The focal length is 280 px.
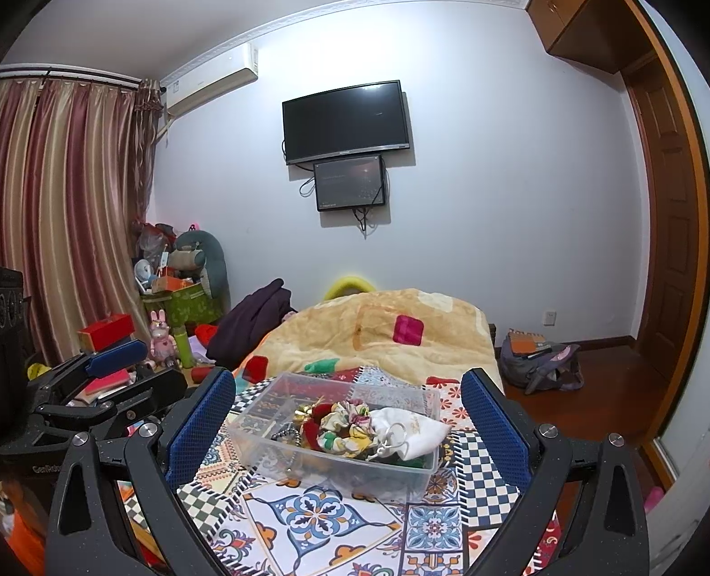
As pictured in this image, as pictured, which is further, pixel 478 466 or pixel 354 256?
pixel 354 256

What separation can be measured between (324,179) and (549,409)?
5.467 feet

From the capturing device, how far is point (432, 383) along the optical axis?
1.963 ft

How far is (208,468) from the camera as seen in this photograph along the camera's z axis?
289 millimetres

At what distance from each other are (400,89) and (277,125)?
2.549 ft

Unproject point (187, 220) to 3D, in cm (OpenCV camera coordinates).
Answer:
(-125.3, -51.5, 179.4)

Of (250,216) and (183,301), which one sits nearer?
(183,301)

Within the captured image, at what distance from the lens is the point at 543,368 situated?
1096 mm

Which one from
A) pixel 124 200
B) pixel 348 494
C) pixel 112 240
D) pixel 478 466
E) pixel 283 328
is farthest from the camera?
pixel 124 200

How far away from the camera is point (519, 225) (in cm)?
135.3

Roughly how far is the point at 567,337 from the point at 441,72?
5.967ft

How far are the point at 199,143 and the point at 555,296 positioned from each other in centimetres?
263.0

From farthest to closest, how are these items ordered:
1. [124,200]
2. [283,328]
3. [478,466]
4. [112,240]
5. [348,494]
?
[124,200] → [112,240] → [283,328] → [478,466] → [348,494]

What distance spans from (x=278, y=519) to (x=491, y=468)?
0.28 metres

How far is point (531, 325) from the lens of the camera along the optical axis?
58.07 inches

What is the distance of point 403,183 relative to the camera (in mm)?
1445

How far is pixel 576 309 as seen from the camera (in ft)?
4.51

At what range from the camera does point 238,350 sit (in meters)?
0.88

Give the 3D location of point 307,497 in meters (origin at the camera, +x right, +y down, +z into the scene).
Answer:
(-0.055, 0.251, 0.264)

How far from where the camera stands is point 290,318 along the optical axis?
0.95 metres

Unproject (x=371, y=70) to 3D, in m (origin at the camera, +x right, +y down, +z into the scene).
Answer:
(0.112, -1.300, 1.291)

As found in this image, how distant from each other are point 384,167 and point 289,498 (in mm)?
1515
